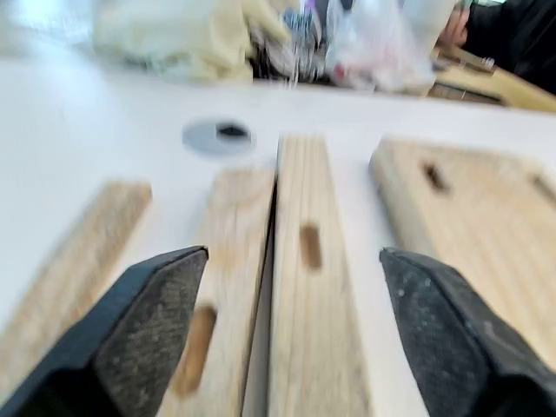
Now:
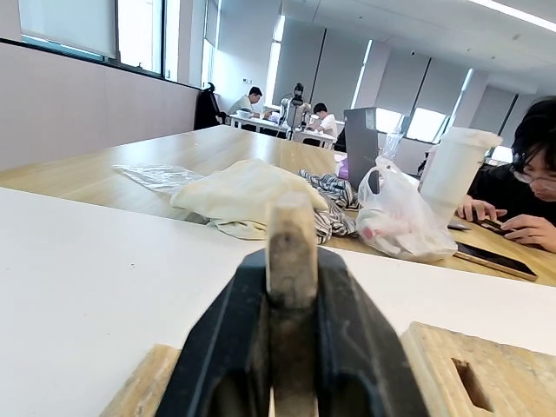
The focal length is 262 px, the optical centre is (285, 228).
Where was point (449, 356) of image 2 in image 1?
[417, 159]
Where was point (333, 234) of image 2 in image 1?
[300, 77]
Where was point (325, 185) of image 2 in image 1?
[288, 18]
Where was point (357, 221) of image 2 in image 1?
[327, 60]
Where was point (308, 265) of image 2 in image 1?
moved
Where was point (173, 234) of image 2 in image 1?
[105, 87]
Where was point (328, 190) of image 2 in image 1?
[292, 24]
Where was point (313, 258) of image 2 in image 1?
moved
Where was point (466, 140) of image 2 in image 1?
out of view
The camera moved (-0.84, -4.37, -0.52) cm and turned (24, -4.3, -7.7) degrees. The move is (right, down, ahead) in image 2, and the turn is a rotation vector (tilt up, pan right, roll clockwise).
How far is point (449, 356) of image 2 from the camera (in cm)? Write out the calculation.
In image 1: (417, 159)
Lens distortion: small
With the camera's turn undone = (417, 159) rotated by (-24, 4.3, 7.7) degrees = (443, 290)
Disparity in y = 290 - 356 = -66 px
Pixels from centre = 290 - 228 = 62 px
Depth = (focal length * move down - pixels from centre * move ahead) / disparity = (262 * (-4.37) - 62 * (-0.52)) / (-66) = (-1144.94 - (-32.24)) / (-66) = -1112.7 / (-66) = 16.9 cm
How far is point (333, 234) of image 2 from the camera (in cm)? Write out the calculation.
In image 1: (300, 77)
Lens distortion: small
With the camera's turn undone = (300, 77) rotated by (-24, 4.3, 7.7) degrees = (328, 204)
Disparity in y = 204 - 234 = -30 px
Pixels from centre = 204 - 228 = -24 px
Depth = (focal length * move down - pixels from centre * move ahead) / disparity = (262 * (-4.37) - (-24) * (-0.52)) / (-30) = (-1144.94 - 12.48) / (-30) = -1157.42 / (-30) = 38.6 cm
